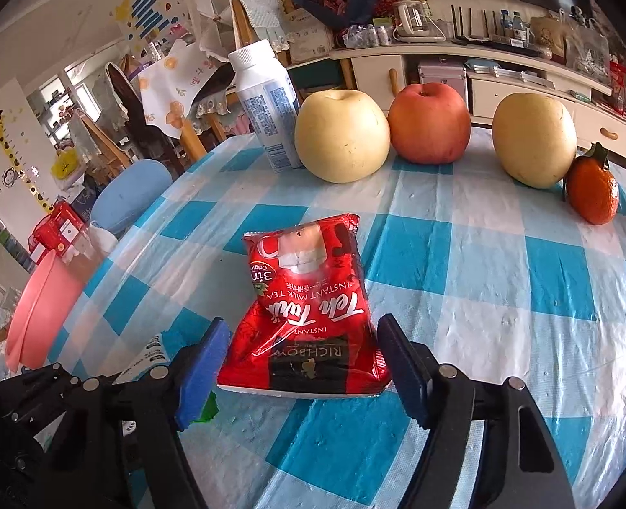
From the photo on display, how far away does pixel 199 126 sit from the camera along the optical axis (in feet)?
4.059

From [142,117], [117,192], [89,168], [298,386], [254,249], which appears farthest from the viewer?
[89,168]

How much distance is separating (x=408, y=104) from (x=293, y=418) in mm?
221

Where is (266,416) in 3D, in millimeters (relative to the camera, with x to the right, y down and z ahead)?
(-22, 81, 109)

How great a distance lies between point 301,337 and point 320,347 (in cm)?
1.0

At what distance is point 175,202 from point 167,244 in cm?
8.7

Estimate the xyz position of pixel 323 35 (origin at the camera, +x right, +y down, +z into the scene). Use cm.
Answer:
(6.9, -112.9, 96.5)

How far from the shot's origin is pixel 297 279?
0.448 ft

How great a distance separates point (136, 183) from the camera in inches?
20.98

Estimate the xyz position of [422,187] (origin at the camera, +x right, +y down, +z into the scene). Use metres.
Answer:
(0.086, -0.052, 0.183)

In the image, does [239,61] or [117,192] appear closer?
[239,61]

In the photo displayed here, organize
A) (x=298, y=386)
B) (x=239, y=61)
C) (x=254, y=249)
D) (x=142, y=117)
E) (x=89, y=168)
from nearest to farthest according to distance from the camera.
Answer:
(x=298, y=386), (x=254, y=249), (x=239, y=61), (x=142, y=117), (x=89, y=168)

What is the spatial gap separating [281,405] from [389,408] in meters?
0.052

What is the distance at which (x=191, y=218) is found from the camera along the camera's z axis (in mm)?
251

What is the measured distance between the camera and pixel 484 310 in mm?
112

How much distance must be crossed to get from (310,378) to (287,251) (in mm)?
72

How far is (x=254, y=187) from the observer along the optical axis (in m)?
0.251

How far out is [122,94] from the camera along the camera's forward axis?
0.817 m

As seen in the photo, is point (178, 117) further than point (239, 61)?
Yes

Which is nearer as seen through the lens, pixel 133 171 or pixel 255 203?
pixel 255 203

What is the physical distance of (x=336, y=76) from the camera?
109.1 cm

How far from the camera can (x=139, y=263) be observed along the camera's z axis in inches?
9.02

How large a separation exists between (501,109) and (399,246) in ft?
0.480
